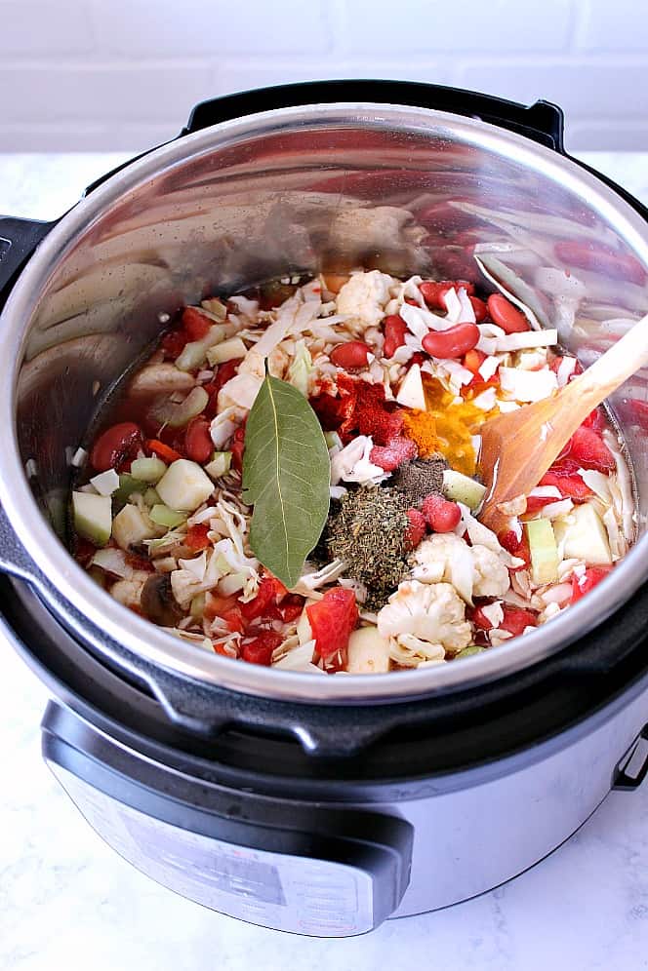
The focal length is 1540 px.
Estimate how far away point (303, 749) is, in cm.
44.2
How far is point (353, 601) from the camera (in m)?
0.548
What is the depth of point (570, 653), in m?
0.448
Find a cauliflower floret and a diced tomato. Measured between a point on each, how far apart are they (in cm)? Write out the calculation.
Cauliflower floret: at (426, 614), depth: about 53.4 cm
Diced tomato: at (333, 621), depth: about 54.2 cm
Offset in the image plane: about 3.3 cm
Depth offset = 54.2 - 53.4 = 0.8 cm
Distance = sqrt(offset in the image plane^2 + depth offset^2) = sqrt(3.3^2 + 0.8^2) = 3.4 cm
